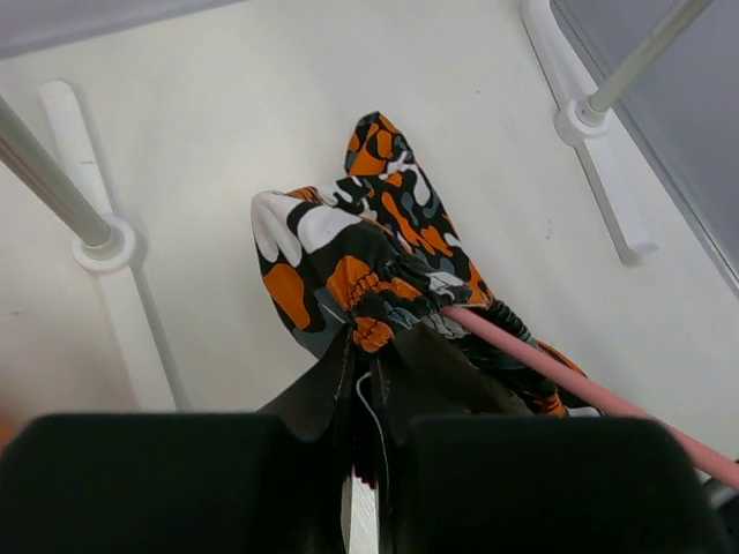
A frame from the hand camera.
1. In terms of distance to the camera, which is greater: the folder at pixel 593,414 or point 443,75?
Folder not found.
